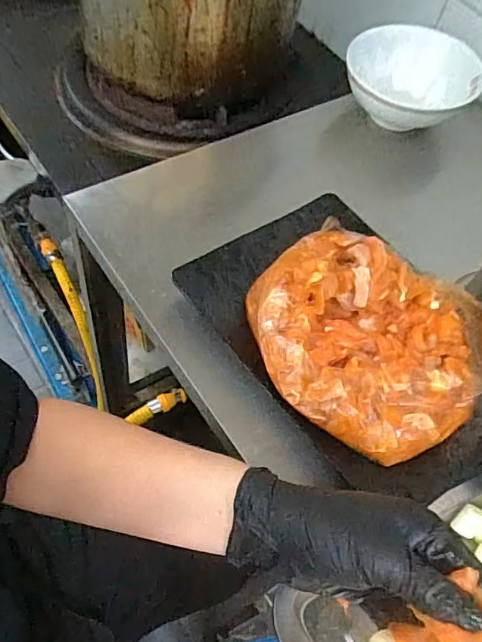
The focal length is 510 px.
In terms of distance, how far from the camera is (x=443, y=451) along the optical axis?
433 mm

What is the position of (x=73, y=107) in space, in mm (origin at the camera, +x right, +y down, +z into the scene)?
(-247, -293, 800)

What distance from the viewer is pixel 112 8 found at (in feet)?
2.179

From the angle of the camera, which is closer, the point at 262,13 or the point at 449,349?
the point at 449,349

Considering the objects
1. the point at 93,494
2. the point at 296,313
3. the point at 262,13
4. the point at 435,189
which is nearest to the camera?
the point at 93,494

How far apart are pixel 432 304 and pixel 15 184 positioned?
1.924ft

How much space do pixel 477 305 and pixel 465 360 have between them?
0.044 meters

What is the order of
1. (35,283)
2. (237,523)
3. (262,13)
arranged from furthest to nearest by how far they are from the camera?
1. (35,283)
2. (262,13)
3. (237,523)

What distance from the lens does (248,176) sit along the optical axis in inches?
29.18

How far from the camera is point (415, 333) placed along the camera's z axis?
1.552ft

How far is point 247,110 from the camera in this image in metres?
0.785

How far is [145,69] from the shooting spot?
713 mm

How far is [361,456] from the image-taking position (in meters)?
0.422

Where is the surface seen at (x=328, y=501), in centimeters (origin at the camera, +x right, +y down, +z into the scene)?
(5.2, 11.1, 30.0)

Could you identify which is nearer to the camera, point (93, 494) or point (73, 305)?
point (93, 494)

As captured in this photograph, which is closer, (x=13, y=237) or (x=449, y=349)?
(x=449, y=349)

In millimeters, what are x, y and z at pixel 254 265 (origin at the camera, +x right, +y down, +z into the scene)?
(10, -48, 540)

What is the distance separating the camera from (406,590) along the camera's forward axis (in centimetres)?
26.3

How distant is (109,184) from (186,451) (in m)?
0.365

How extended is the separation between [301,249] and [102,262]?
201 millimetres

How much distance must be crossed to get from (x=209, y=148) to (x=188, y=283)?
0.796 ft

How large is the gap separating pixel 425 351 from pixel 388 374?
6.0cm

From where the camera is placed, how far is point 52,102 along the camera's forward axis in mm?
799
